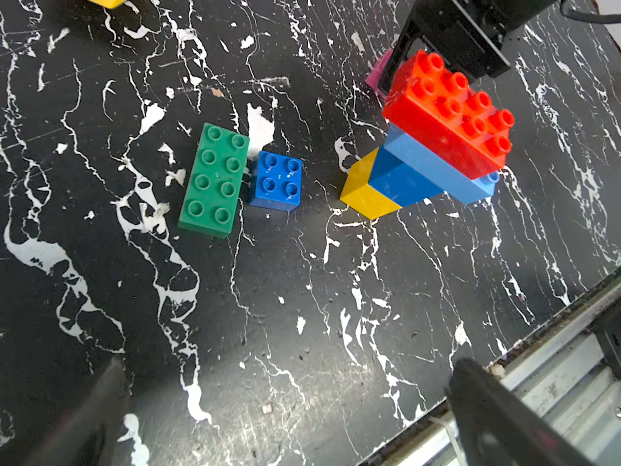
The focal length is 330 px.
1. If the gripper's lateral error is its position minus the green brick seen at (x=213, y=190)'s, with rightward positive in the camera view, is that error negative or positive?
positive
2. After trading the spots of the yellow brick seen at (x=359, y=194) and the green brick seen at (x=213, y=190), which way would the yellow brick seen at (x=359, y=194) have moved in the picture, right or left?
left
